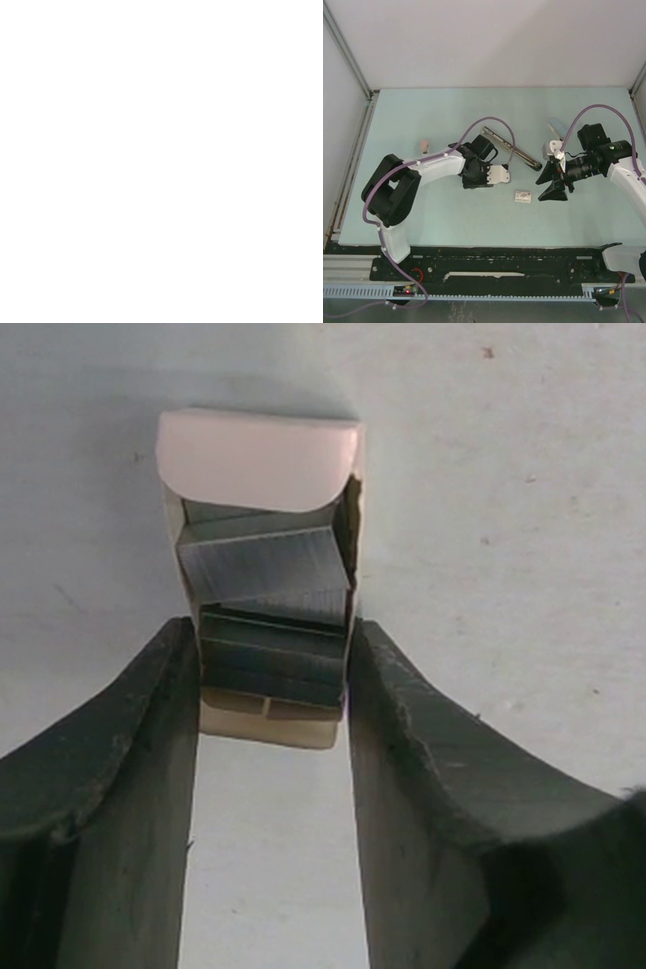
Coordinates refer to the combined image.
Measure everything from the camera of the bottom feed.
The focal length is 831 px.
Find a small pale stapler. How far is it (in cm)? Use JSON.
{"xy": [255, 453], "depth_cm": 11.5}
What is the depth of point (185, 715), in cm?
10.5
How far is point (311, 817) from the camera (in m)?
0.192
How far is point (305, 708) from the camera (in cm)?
14.8
